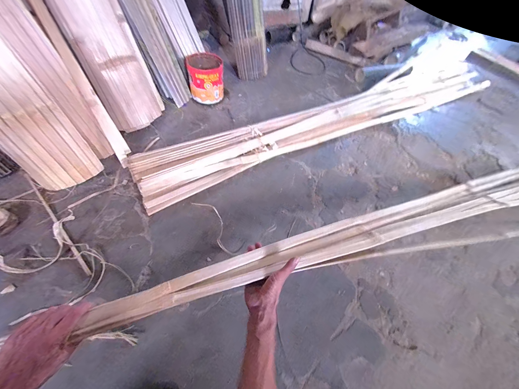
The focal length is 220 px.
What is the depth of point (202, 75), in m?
0.929
